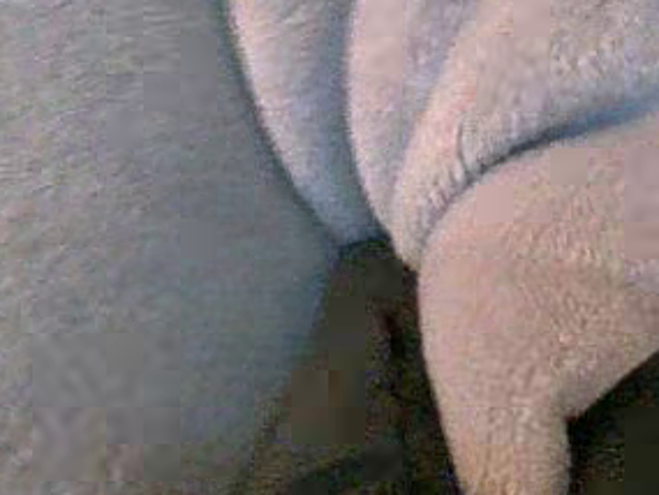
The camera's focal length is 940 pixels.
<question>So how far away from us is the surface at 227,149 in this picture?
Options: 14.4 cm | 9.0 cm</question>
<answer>9.0 cm</answer>
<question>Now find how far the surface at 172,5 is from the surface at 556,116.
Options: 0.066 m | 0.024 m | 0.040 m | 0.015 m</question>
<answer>0.040 m</answer>
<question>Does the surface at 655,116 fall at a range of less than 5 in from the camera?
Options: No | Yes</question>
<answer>Yes</answer>
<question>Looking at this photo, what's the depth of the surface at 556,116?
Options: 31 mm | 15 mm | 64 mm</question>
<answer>64 mm</answer>
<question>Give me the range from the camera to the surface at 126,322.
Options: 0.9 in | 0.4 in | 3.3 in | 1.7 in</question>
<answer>3.3 in</answer>
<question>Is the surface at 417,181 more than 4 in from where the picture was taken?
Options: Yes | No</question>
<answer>No</answer>
